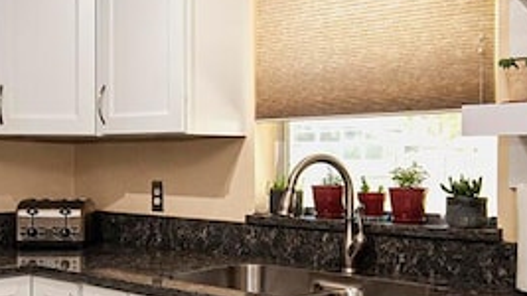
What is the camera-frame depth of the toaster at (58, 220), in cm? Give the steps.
Edges: (14, 222), (90, 222)
Physical size across the view ≈ 31.6 cm
Size in the image = 90 - 14 = 76 px
Focal length ≈ 810 px
Depth = focal length * physical size / size in the image = 810 * 31.6 / 76 = 336.8 cm
